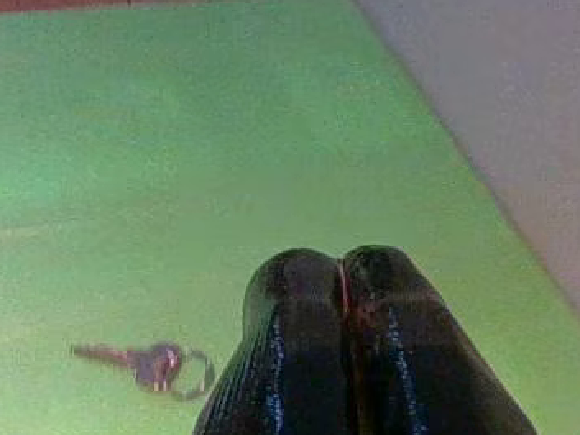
What depth would a depth sensor at the camera report for the point at [424, 73]? Answer: I'd estimate 452 mm.
Which is nearer in depth, the point at [408, 288] or the point at [82, 140]? Answer: The point at [408, 288] is nearer the lens.
Locate a small key and estimate the distance from the camera (mm). It may not be in the frame, in which case answer N/A. Answer: [150, 366], 293 mm
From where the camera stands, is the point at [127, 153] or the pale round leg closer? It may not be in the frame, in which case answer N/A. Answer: N/A
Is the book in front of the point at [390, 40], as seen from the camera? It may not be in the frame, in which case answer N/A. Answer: N/A
